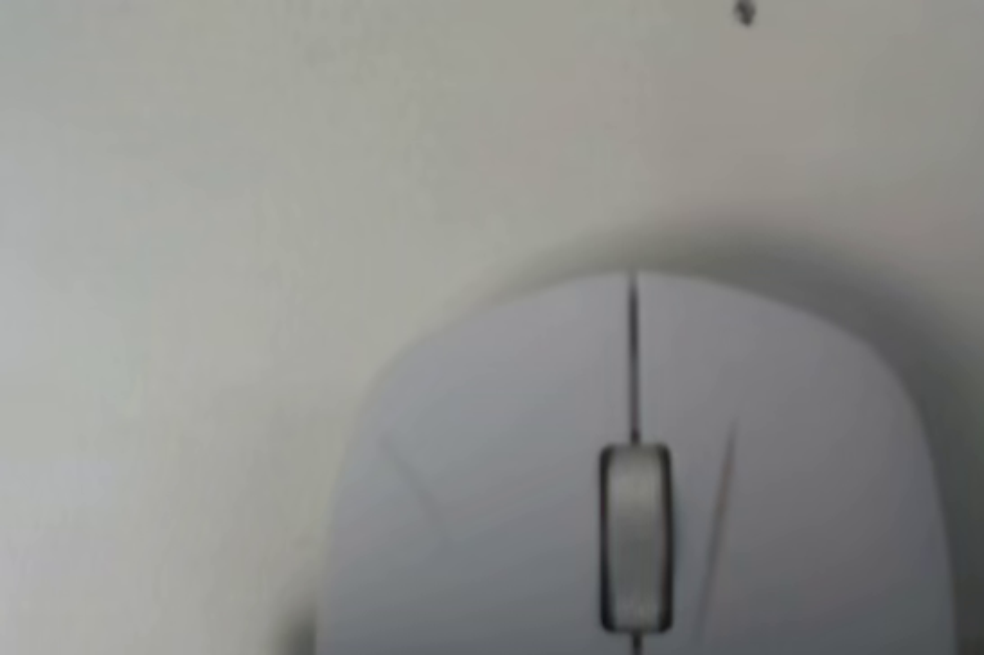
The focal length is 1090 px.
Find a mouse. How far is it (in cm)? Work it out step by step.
Pixel: (637, 616)
Edge pixels: (328, 567), (948, 567)
Size in pixels = 948 - 328 = 620 px
Real size ≈ 6.0 cm
Depth = focal length · real size / size in pixels = 1090 · 6.0 / 620 = 10.5 cm
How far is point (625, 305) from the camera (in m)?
0.107
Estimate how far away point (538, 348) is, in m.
0.107
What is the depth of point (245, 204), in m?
0.119
